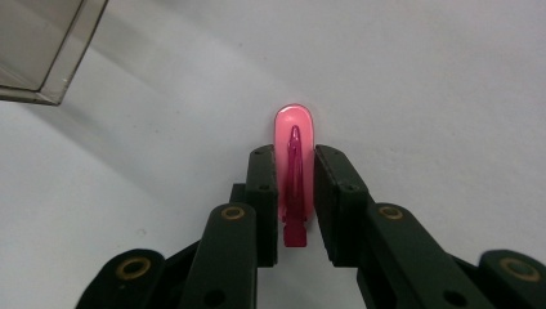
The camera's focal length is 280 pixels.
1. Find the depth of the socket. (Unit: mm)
Can't see any socket.
